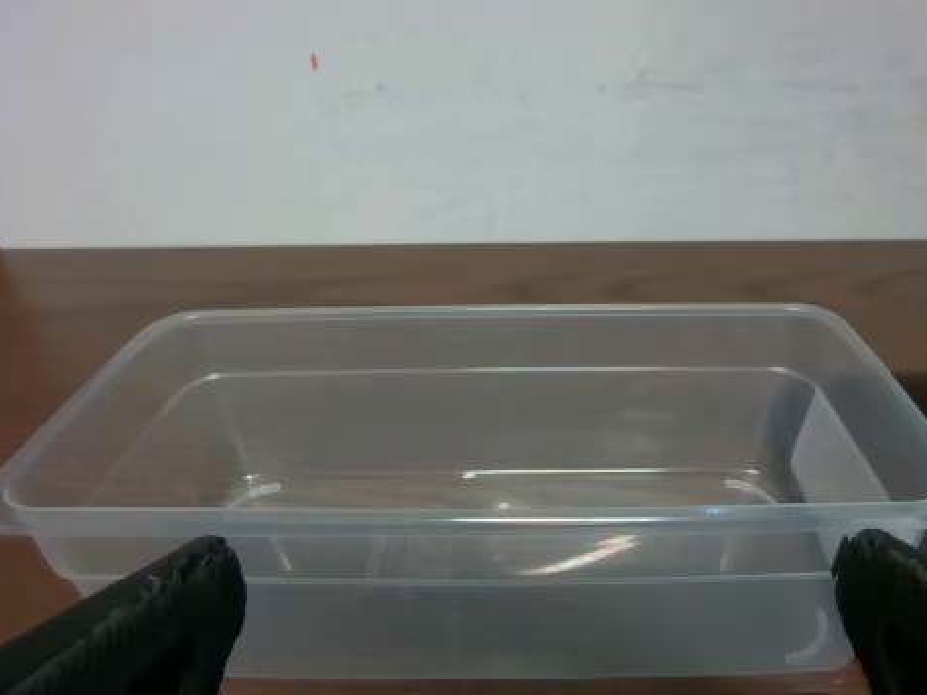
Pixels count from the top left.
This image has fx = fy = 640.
Prompt: How far back from the lens is the tub @ (472, 459)?
1. 0.171 meters
2. 0.341 meters
Response: 2. 0.341 meters

Prompt: sideways offset the tub @ (472, 459) vs gripper
1. left 0.033 meters
2. right 0.033 meters
Response: 1. left 0.033 meters

